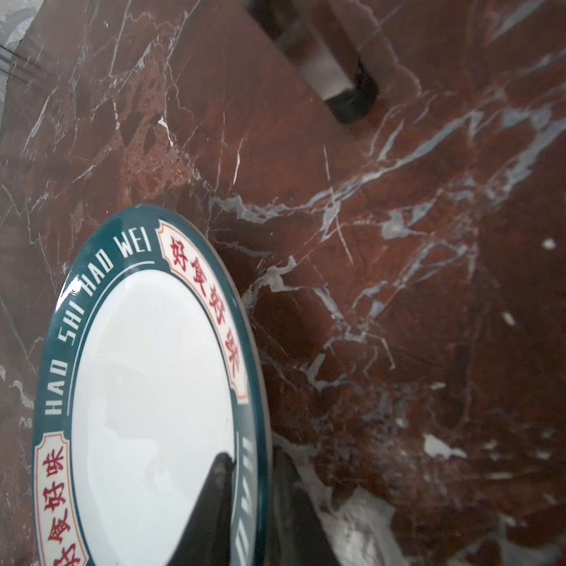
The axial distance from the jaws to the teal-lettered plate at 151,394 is 0.060 meters.
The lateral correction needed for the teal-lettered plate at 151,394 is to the left.
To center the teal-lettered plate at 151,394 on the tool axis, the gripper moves 0.051 meters to the left and 0.032 meters down.
